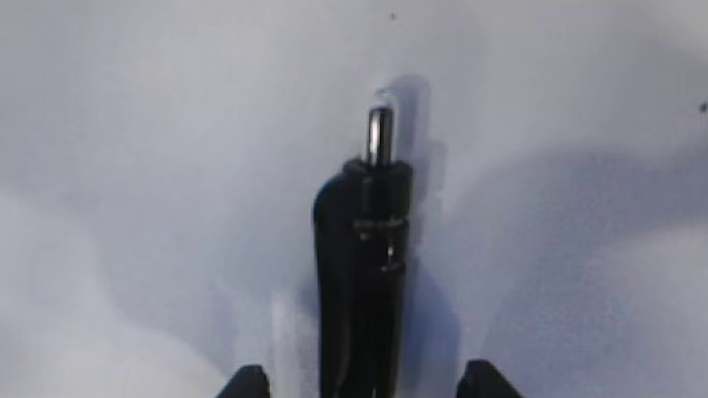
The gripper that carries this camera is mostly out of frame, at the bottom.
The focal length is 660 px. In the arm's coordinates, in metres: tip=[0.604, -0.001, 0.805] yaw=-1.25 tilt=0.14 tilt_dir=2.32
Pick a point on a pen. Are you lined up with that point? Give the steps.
Pen: pixel (364, 351)
Spot straight below the gripper: (358, 382)
Gap right in the picture ≈ 0.001 m
Gap up in the picture ≈ 0.009 m
Picture right, in the arm's axes = (cos(yaw), sin(yaw)) = (cos(-1.25), sin(-1.25)) = (0.315, -0.949)
Picture up, in the arm's axes = (-sin(yaw), cos(yaw)) = (0.949, 0.315)
Move = gap right × picture right + gap up × picture up = 0.001 × (0.315, -0.949) + 0.009 × (0.949, 0.315) = (0.009, 0.002) m
New position = tip + move = (0.604, -0.001) + (0.009, 0.002) = (0.613, 0.001) m
Length of the move = √(0.009² + 0.002²) = 0.009 m
Lined up (within 0.02 m)? 0.009 < 0.02, so yes
